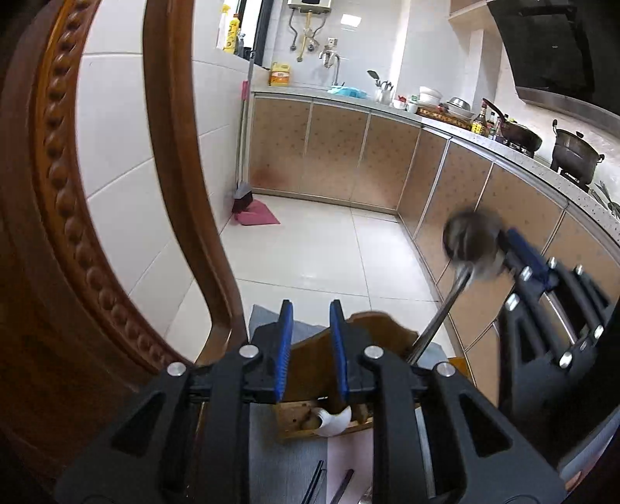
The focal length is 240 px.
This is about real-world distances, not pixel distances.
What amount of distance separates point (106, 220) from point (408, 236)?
1588 millimetres

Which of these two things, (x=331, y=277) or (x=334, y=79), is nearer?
(x=331, y=277)

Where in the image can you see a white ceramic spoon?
(333, 421)

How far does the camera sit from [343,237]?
55.98 inches

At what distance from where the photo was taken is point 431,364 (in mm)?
320

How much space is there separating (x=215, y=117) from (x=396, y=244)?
1249mm

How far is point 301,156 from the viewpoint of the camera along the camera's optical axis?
1.553m

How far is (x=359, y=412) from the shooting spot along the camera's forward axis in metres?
0.161

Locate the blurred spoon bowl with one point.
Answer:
[471,248]

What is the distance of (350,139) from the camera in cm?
146.0

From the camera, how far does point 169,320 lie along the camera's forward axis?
75.2 cm

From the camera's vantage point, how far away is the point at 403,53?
1206 mm

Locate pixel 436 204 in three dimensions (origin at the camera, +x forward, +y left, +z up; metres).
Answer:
(1.161, -0.694, 0.226)

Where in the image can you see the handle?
(438,322)

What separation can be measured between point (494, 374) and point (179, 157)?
0.984 m

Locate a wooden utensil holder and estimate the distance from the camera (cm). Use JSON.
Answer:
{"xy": [310, 361], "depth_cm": 18.8}

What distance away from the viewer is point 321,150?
4.972 ft

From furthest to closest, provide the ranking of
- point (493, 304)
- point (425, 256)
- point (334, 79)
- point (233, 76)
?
point (334, 79)
point (425, 256)
point (233, 76)
point (493, 304)

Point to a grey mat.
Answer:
[287, 461]

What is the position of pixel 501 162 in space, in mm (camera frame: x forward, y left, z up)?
(650, -734, 322)

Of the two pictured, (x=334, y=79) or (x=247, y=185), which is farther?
(x=334, y=79)

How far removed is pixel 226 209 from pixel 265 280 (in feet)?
1.578
